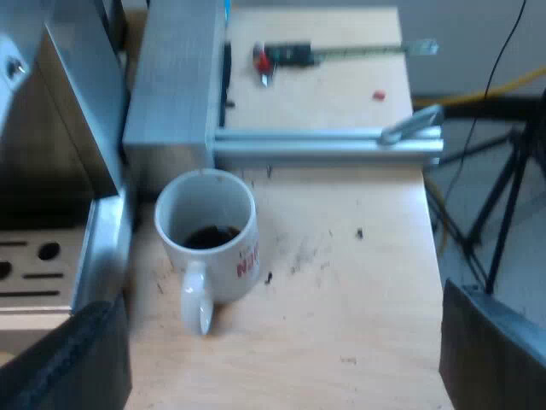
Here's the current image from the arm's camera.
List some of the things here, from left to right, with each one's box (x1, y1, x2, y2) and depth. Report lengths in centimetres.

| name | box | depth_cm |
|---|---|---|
| silver espresso machine | [0, 0, 132, 355] | 47.0 |
| metal box | [124, 0, 225, 193] | 50.7 |
| white mug | [154, 169, 259, 335] | 46.4 |
| aluminum rail | [209, 106, 444, 167] | 55.0 |
| small red block | [373, 91, 386, 101] | 62.5 |

